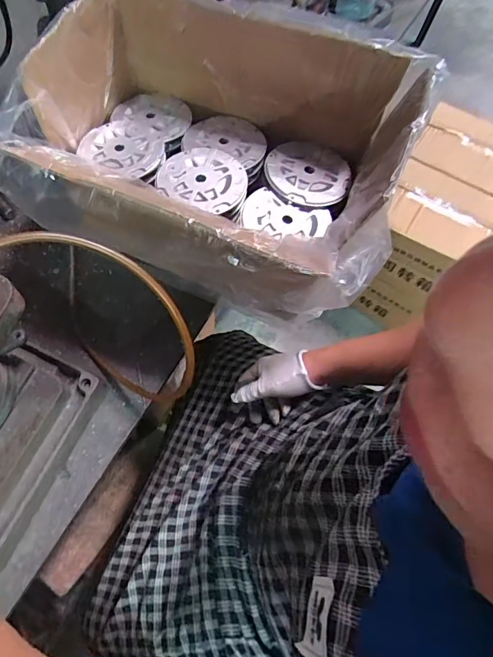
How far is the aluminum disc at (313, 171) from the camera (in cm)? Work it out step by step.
Opposite edges: (263, 173), (351, 173)
Physical size ≈ 14.0 cm
Size in the image = 351 - 263 = 88 px
Focal length ≈ 430 px
Distance from the camera = focal length × physical size / size in the image = 430 × 14.0 / 88 = 68.4 cm
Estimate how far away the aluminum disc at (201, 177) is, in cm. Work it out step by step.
Opposite edges: (161, 164), (245, 198)
Physical size ≈ 14.0 cm
Size in the image = √((245 - 161)² + (198 - 164)²) = 91 px
Distance from the camera = focal length × physical size / size in the image = 430 × 14.0 / 91 = 66.2 cm
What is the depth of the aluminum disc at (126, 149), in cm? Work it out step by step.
Opposite edges: (87, 133), (162, 161)
Physical size ≈ 12.9 cm
Size in the image = √((162 - 87)² + (161 - 133)²) = 80 px
Distance from the camera = focal length × physical size / size in the image = 430 × 12.9 / 80 = 69.3 cm
